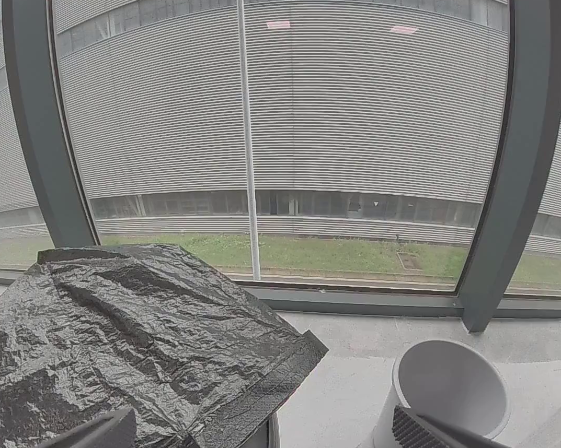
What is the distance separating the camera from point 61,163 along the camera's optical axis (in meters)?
0.681

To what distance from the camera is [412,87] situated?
2.192ft

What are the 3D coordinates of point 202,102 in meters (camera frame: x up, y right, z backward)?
(0.332, -0.203, -0.695)

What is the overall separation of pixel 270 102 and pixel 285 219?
1.107 ft

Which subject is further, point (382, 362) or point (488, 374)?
point (382, 362)

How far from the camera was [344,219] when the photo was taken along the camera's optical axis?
830mm

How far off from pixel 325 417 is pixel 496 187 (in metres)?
0.788

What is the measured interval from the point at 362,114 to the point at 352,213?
288 millimetres

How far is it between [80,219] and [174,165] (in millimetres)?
384

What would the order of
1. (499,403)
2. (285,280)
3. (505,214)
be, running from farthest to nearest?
(285,280) > (505,214) > (499,403)

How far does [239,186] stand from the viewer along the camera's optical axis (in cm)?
79.3

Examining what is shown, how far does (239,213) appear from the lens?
32.68 inches

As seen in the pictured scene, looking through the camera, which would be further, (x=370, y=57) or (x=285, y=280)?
(x=285, y=280)

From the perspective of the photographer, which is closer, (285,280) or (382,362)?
(382,362)

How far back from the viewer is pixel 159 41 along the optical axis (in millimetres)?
622

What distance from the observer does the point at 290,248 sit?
0.875m

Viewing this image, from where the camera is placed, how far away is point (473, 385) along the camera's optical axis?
39.9 centimetres

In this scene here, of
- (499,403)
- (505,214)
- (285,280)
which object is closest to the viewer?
(499,403)

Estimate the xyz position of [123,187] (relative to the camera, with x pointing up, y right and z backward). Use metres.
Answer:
(0.131, -0.493, -0.786)

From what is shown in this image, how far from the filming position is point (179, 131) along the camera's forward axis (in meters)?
0.723

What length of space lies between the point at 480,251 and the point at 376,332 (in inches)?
16.50

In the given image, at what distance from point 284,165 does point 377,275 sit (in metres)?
0.489

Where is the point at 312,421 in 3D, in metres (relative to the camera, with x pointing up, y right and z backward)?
(-0.456, 0.083, -0.520)
